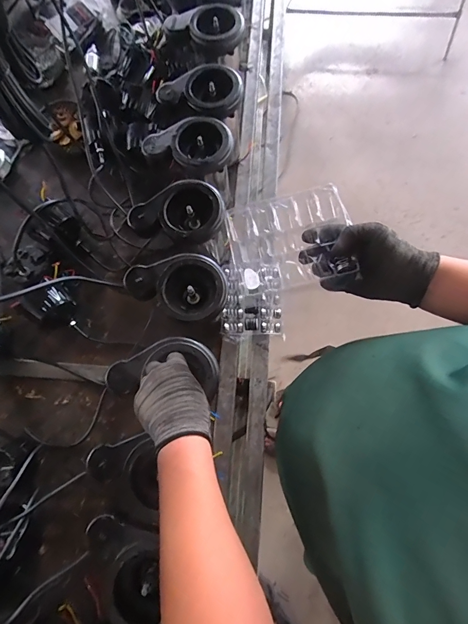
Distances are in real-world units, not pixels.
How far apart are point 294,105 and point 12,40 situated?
1.808 m

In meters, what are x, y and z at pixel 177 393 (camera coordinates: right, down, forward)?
(-0.073, 0.105, 0.446)

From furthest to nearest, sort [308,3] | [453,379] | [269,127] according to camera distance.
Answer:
[308,3] > [269,127] > [453,379]

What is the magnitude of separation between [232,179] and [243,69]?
36.7 centimetres

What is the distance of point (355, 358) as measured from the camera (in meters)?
0.402

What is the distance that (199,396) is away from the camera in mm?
461

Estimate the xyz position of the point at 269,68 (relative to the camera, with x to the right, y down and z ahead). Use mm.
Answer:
(103, -699, 999)

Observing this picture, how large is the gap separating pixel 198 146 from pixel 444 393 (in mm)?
603

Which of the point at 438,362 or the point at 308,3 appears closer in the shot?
the point at 438,362

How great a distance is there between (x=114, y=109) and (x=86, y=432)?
2.416 ft

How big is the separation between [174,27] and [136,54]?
14.5 centimetres

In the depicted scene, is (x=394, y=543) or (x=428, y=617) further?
(x=394, y=543)

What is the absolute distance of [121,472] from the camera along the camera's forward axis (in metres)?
0.508

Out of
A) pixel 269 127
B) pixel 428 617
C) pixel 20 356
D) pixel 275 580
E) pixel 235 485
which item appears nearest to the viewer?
pixel 428 617

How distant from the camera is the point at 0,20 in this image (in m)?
0.446

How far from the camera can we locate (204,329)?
719 millimetres

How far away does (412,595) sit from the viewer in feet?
0.673

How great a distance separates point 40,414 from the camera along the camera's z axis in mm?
705

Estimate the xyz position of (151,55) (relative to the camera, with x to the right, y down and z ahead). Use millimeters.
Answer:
(-203, -629, 854)

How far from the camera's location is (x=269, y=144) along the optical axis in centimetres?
88.3

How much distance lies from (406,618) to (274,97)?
1.046 m

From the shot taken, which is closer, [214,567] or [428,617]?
[428,617]

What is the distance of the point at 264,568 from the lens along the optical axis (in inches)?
50.42
